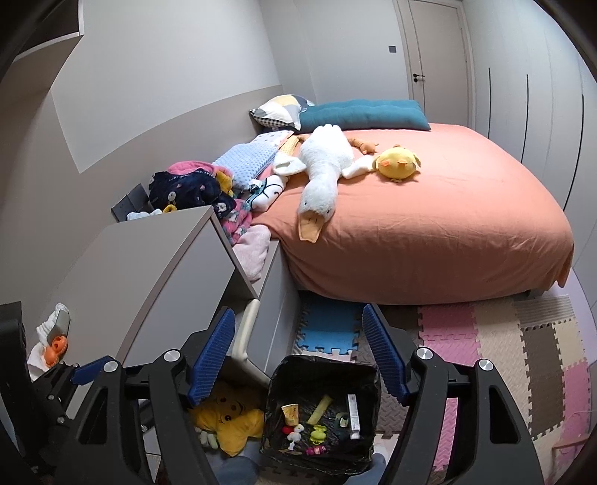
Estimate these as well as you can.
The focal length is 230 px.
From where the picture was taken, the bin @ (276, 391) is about 65.6 cm away.
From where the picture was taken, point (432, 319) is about 88.0 cm away.
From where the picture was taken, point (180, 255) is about 36.5 cm away.
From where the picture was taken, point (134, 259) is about 37.3 cm away.
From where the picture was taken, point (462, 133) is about 133.9 cm away.
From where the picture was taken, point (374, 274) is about 84.9 cm away.
